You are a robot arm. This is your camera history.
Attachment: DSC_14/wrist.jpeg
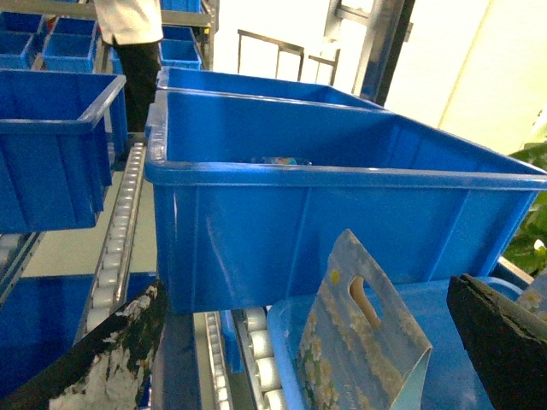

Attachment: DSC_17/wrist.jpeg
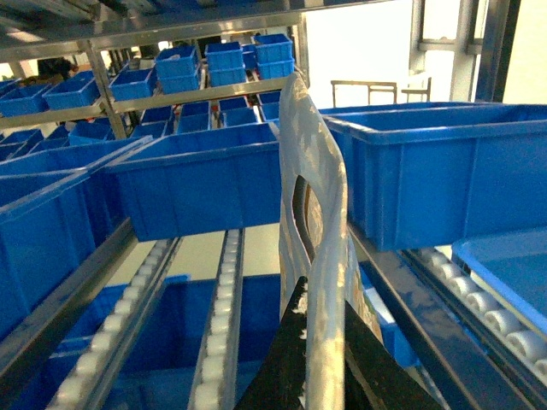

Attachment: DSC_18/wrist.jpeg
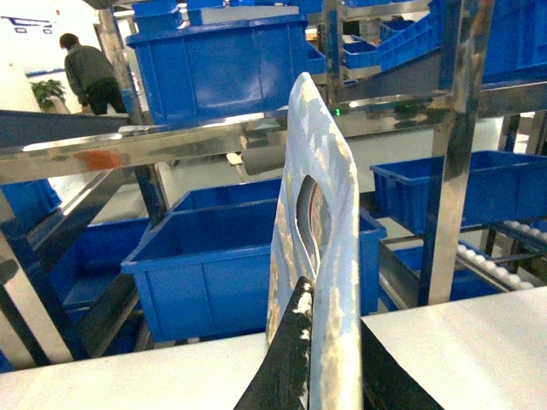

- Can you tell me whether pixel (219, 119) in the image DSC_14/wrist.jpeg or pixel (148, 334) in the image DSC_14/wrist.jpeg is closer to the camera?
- Pixel (148, 334) in the image DSC_14/wrist.jpeg
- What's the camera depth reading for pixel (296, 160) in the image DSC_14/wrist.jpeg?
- 0.677 metres
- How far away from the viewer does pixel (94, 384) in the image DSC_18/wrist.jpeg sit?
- 0.518 metres
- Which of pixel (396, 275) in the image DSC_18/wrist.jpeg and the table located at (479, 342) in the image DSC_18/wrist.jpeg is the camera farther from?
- Pixel (396, 275) in the image DSC_18/wrist.jpeg
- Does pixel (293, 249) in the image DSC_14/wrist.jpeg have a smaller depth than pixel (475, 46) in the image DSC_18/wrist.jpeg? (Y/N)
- Y
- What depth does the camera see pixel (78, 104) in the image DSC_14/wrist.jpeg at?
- 0.775 metres
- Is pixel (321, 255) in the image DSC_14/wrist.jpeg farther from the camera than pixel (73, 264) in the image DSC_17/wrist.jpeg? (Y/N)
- N
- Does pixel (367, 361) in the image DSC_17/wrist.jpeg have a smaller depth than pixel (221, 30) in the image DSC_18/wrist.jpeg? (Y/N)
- Y
